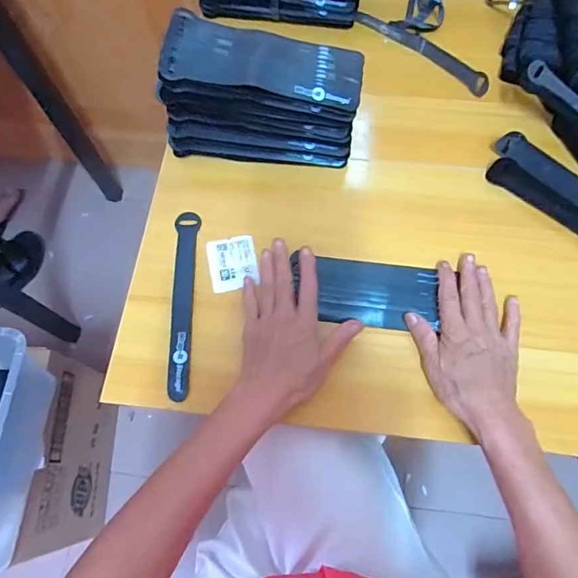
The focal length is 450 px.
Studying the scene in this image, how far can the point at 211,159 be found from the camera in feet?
1.70

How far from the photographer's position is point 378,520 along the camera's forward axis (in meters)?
0.42

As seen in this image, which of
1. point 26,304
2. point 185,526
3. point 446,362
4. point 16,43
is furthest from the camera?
point 26,304

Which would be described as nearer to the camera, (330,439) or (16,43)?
(330,439)

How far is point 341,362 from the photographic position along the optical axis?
1.421 feet

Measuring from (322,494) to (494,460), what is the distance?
0.15 m

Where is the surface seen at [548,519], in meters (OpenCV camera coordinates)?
(0.188, 0.168, 0.325)

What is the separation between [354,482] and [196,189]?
0.34 m

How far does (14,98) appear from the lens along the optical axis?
975 millimetres

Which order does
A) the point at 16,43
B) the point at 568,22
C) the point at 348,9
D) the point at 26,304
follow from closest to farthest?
the point at 568,22 < the point at 348,9 < the point at 16,43 < the point at 26,304

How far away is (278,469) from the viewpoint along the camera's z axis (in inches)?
16.95

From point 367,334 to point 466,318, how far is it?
9.4 cm

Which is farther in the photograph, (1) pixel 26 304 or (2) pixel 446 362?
(1) pixel 26 304

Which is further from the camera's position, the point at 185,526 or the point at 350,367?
the point at 350,367

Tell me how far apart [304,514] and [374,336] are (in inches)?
7.01

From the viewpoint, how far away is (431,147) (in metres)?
0.55

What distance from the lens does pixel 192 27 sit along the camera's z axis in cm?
45.8

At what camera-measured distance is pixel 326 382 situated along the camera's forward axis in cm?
42.9

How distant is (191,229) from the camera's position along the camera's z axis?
1.597ft

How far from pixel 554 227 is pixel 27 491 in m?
0.72

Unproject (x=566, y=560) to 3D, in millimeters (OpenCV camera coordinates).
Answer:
(192, 188, 310)

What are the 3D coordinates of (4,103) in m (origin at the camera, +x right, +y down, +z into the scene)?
(-0.606, -0.395, 0.962)

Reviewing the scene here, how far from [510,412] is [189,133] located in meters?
0.42
